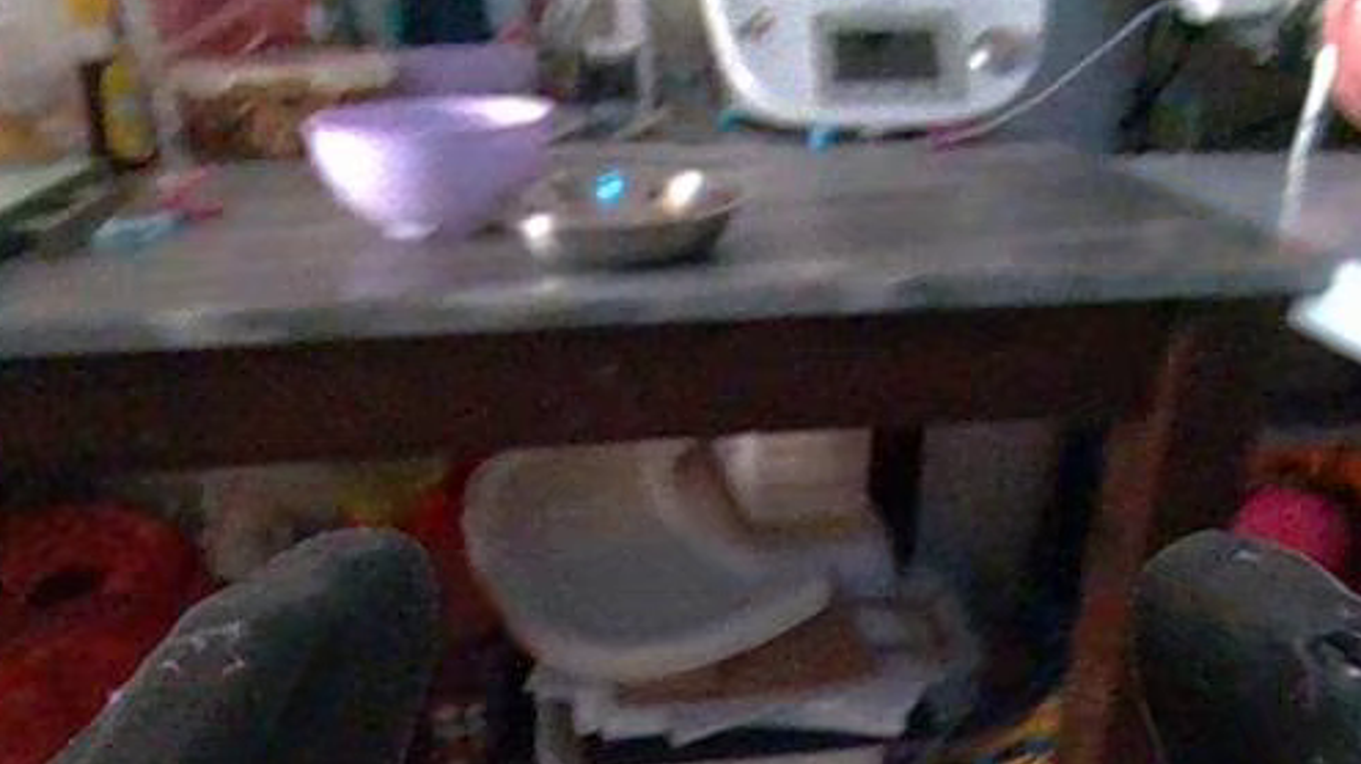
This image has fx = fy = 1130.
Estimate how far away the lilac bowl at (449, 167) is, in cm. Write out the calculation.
True size ≈ 12.8 cm
Edges: (314, 167), (543, 167)
Apparent size = 543 − 314 = 229 px
Distance from the camera = focal length × true size ÷ apparent size = 1130 × 12.8 ÷ 229 = 63.2 cm
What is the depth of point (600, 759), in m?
1.012
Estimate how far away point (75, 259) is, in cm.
60.7
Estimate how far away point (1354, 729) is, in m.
0.068
